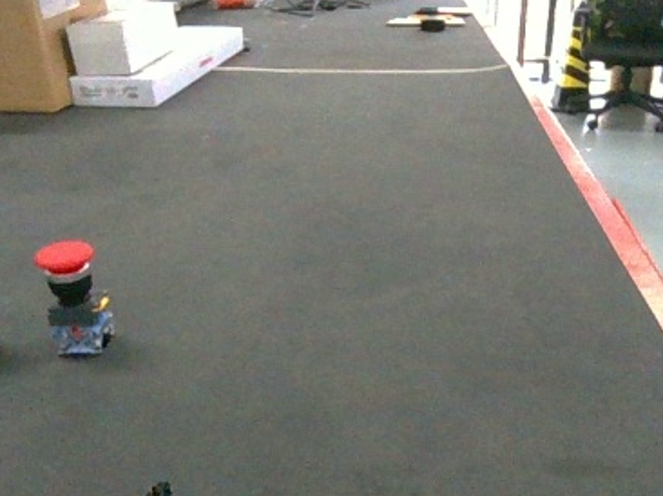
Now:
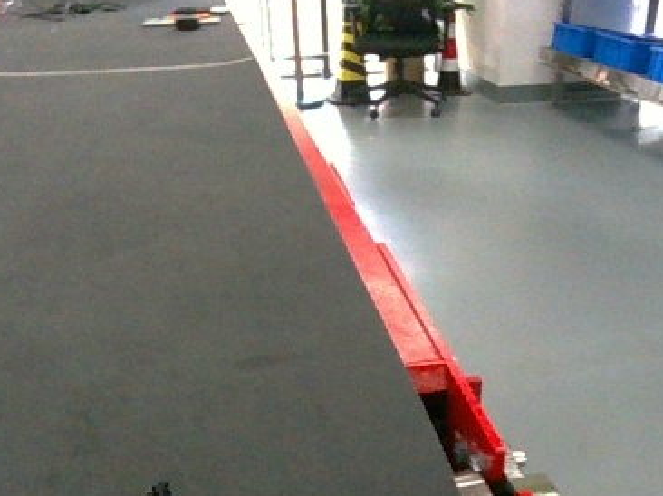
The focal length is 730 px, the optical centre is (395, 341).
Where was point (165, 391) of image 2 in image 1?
[462, 491]
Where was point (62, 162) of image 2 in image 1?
[321, 170]
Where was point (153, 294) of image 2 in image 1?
[431, 348]
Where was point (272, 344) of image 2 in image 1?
[583, 443]
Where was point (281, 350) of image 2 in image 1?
[596, 453]
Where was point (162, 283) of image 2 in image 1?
[440, 335]
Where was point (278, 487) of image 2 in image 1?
out of view
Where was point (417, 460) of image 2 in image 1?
out of view
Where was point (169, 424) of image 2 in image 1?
out of view
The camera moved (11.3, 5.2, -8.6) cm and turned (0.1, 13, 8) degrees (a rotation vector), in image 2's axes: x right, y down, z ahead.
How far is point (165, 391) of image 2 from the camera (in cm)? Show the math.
In image 1: (462, 491)
Lens distortion: small
Corrected for the turn = (462, 491) rotated by (-0.1, -13, -8) degrees = (317, 493)
Shift in x = 317 − 165 = 152 px
Pixels from centre = 317 − 395 = -78 px
Depth = (focal length × move right − pixels from centre × move ahead) ÷ shift = (730 × 11.3 − (-78) × (-8.6)) ÷ 152 = (8249 − 670.8) ÷ 152 = 7578.2 ÷ 152 = 49.9 cm
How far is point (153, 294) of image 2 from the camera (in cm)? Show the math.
In image 1: (431, 348)
Lens distortion: small
Corrected for the turn = (431, 348) rotated by (-0.1, -13, -8) degrees = (265, 356)
Shift in x = 265 − 153 = 112 px
Pixels from centre = 265 − 395 = -130 px
Depth = (focal length × move right − pixels from centre × move ahead) ÷ shift = (730 × 11.3 − (-130) × (-8.6)) ÷ 112 = (8249 − 1118) ÷ 112 = 7131 ÷ 112 = 63.7 cm
